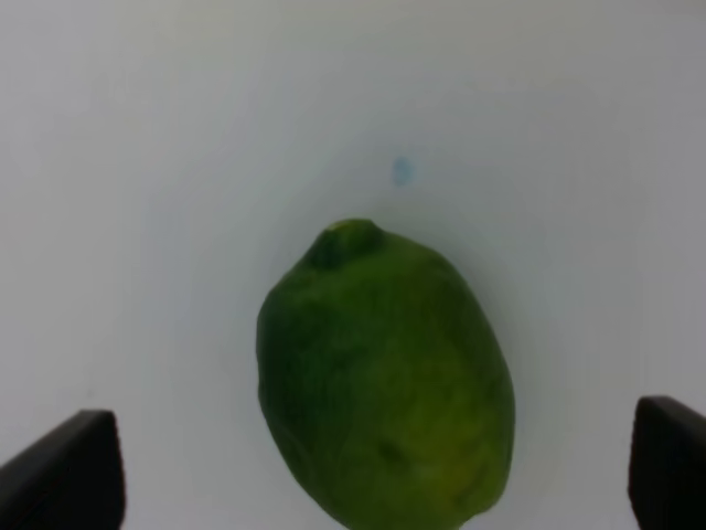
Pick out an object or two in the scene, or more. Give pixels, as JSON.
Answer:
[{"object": "lime", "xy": [385, 375]}]

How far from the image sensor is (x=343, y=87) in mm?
195

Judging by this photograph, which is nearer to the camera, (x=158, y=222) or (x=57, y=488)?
(x=57, y=488)

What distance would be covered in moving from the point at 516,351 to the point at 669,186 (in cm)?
7.1

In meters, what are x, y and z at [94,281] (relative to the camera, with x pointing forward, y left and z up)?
(0.204, 0.079, -0.004)

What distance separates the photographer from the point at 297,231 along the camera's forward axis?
206mm

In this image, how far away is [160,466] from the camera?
227mm

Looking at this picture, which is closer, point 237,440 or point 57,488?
point 57,488

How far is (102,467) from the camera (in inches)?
4.42

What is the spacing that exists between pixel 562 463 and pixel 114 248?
166mm

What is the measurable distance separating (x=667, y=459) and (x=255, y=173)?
13.7 cm

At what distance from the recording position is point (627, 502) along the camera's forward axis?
0.788ft

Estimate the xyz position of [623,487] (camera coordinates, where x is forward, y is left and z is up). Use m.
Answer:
(0.238, -0.096, -0.077)

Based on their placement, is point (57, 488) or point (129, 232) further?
point (129, 232)

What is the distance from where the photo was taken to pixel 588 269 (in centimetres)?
21.6

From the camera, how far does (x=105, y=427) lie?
0.114 meters

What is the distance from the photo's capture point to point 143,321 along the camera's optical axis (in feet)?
0.692

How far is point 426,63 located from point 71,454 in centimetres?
14.2
